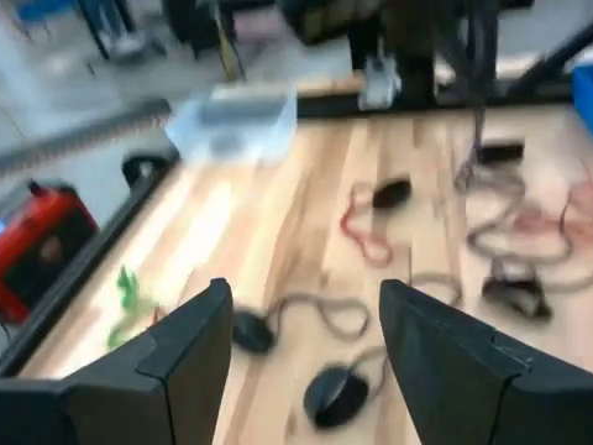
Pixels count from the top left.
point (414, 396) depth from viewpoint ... 0.087 meters
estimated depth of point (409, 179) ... 0.471 meters
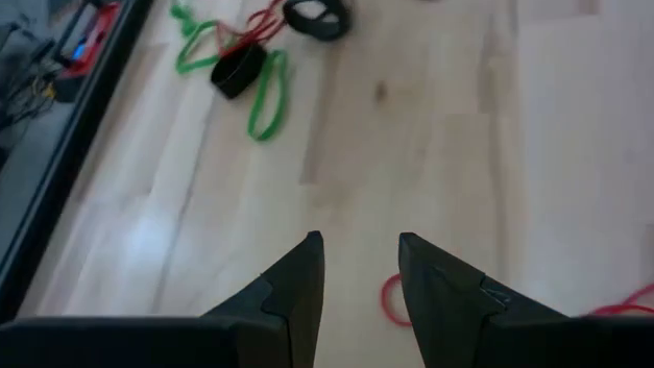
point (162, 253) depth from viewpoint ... 0.240 meters
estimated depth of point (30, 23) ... 2.534 meters
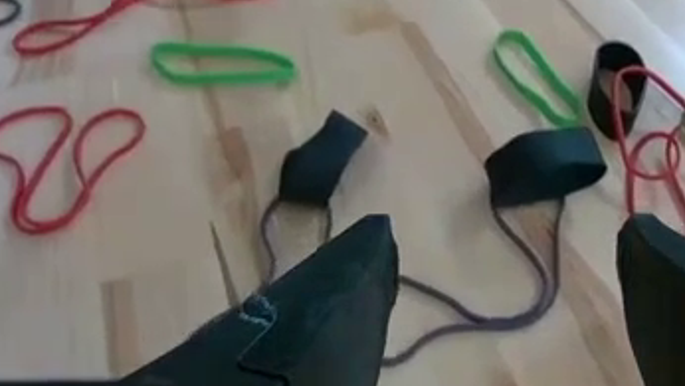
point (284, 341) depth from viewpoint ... 0.067 meters
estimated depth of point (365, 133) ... 0.284 meters
